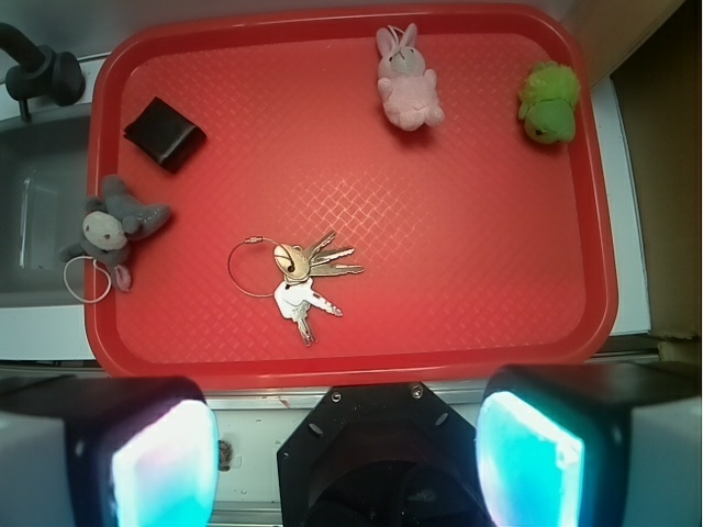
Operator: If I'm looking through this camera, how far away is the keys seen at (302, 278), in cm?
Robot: Its depth is about 27.7 centimetres.
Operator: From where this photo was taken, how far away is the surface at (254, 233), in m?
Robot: Roughly 0.288 metres from the viewpoint.
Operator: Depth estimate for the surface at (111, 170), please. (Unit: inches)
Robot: I'd estimate 11.5 inches.
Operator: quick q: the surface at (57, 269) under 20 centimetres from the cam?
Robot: nope
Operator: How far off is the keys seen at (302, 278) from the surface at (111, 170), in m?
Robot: It's about 0.185 metres.
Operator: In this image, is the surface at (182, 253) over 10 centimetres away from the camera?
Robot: yep
